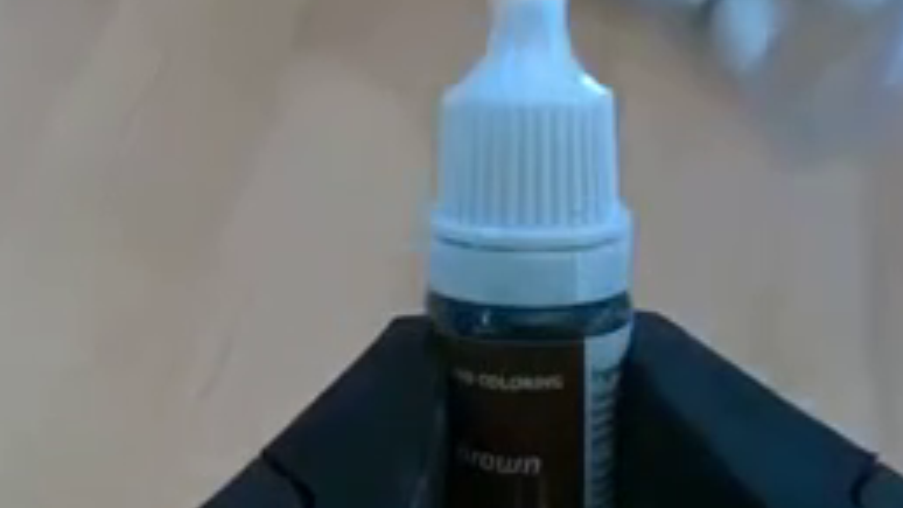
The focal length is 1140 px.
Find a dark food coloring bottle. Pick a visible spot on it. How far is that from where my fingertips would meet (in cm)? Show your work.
Where the fingertips would meet: pixel (491, 365), depth ~ 11.0 cm
Dark food coloring bottle: pixel (526, 222), depth ~ 9.1 cm
Ahead = object depth - fingertip depth = 9.1 - 11.0 = -1.9 cm
Right of the fingertips ~ 0.1 cm
Down from the fingertips ~ -1.5 cm
Total distance = sqrt(ahead**2 + right**2 + down**2) = sqrt((-1.9)**2 + 0.1**2 + (-1.5)**2) = 2.4 cm
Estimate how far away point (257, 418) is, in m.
0.251
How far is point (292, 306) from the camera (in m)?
0.270
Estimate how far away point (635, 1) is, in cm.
38.5
